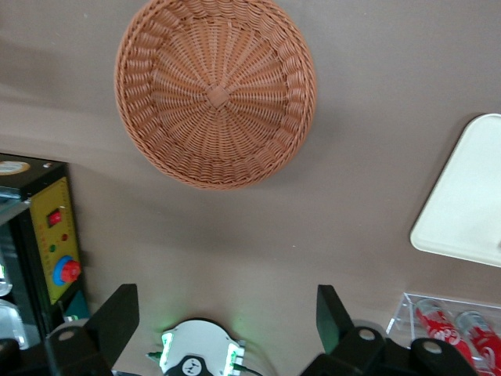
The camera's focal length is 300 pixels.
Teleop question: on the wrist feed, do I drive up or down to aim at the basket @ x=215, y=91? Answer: Up.
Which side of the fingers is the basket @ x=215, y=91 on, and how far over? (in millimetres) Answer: Left 44 millimeters.
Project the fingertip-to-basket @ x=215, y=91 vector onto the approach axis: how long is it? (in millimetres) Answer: 342 millimeters.
